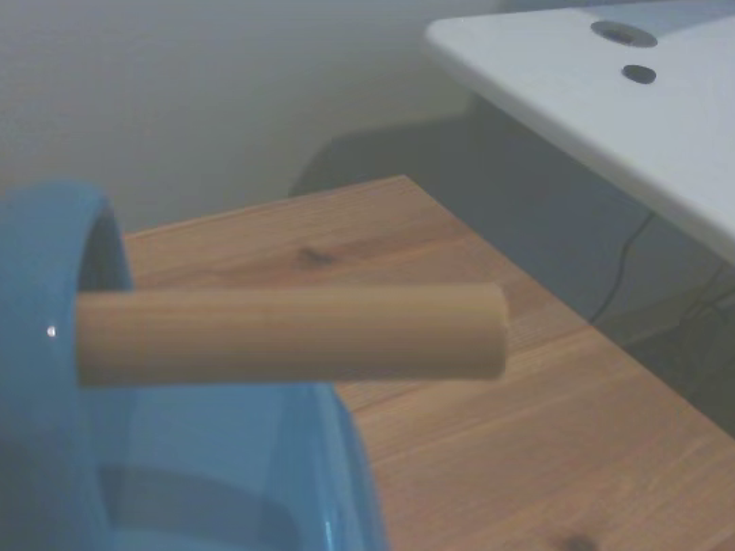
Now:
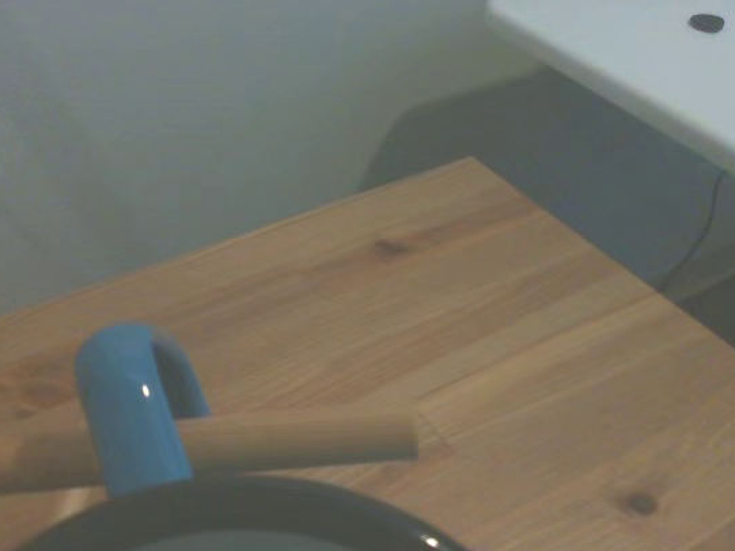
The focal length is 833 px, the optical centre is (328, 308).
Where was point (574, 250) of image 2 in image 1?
[509, 276]
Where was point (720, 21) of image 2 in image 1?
[652, 73]
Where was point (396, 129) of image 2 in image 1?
[320, 154]
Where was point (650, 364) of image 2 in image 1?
[587, 398]
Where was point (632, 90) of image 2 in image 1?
[567, 127]
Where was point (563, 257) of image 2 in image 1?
[498, 282]
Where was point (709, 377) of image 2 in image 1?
[648, 416]
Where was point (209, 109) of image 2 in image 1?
[125, 107]
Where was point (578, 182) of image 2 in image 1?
[493, 231]
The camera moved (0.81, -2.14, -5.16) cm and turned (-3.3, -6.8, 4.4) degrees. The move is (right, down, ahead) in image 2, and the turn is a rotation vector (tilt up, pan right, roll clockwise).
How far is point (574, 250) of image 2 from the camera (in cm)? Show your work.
In image 1: (509, 276)
Lens distortion: small
Without the rotation = (509, 276) rotated by (3.3, 6.8, -4.4) degrees = (612, 208)
Parallax in y = 208 - 250 = -42 px
Pixels from centre = 208 - 308 = -100 px
Depth = (focal length * move down - pixels from centre * move ahead) / parallax = (833 * (-2.14) - (-100) * (-5.16)) / (-42) = (-1782.62 - 516) / (-42) = -2298.62 / (-42) = 54.7 cm
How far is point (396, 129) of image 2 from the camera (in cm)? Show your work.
In image 1: (320, 154)
Lens distortion: small
Without the rotation = (320, 154) rotated by (3.3, 6.8, -4.4) degrees = (406, 100)
Parallax in y = 100 - 129 = -29 px
Pixels from centre = 100 - 308 = -208 px
Depth = (focal length * move down - pixels from centre * move ahead) / parallax = (833 * (-2.14) - (-208) * (-5.16)) / (-29) = (-1782.62 - 1073.28) / (-29) = -2855.9 / (-29) = 98.5 cm
